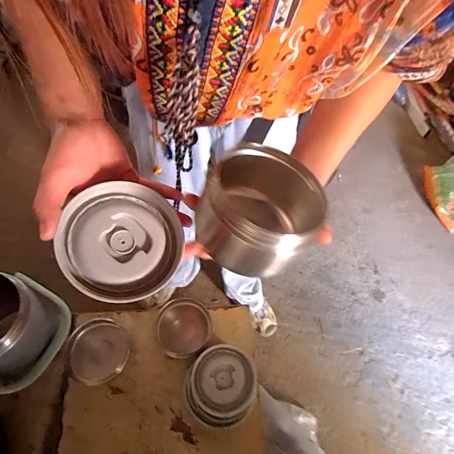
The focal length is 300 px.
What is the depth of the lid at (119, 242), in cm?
27.8
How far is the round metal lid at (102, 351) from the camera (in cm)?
55.4
